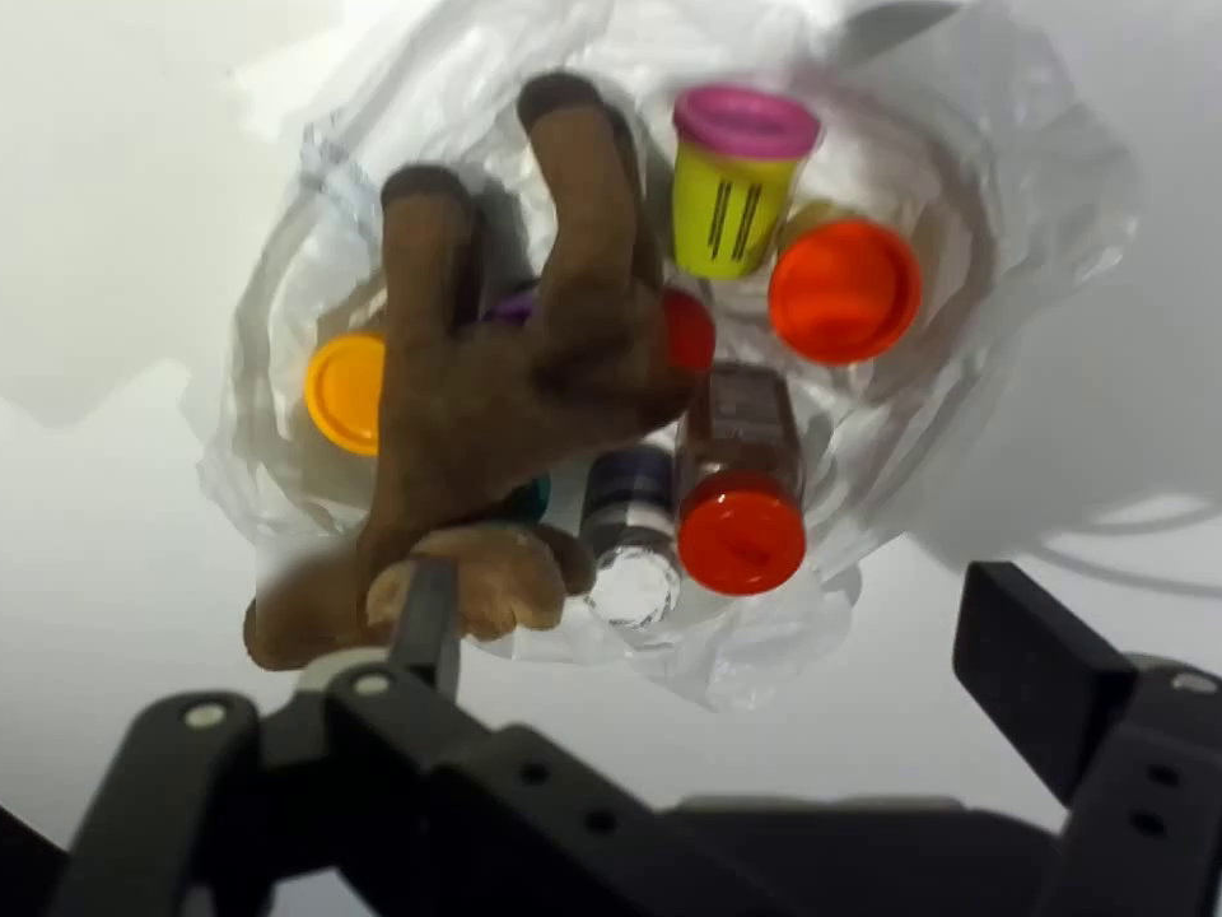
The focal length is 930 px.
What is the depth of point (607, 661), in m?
0.51
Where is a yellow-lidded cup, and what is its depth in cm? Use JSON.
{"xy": [345, 391], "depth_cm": 37.8}
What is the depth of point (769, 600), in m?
0.46
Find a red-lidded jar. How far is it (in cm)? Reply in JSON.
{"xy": [742, 533], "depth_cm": 32.8}
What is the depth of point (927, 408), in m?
0.38
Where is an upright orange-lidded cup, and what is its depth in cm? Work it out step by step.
Position in the image: (844, 289)
Edges: (768, 292), (920, 292)
Size in pixels = 920 - 768 = 152 px
True size ~ 5.3 cm
Depth = focal length * true size / size in pixels = 930 * 5.3 / 152 = 32.4 cm
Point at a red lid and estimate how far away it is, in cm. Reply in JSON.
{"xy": [691, 333], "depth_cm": 36.5}
